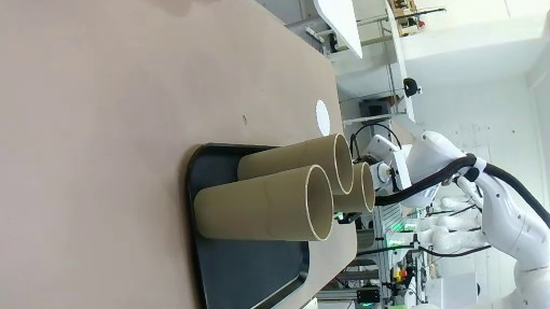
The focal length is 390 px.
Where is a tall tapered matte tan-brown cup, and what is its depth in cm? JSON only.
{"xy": [286, 206], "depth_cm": 40.9}
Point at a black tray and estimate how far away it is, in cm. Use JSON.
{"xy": [245, 278], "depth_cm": 56.8}
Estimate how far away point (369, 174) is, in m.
0.667
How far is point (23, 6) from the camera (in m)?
0.274
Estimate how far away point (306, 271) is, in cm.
75.3
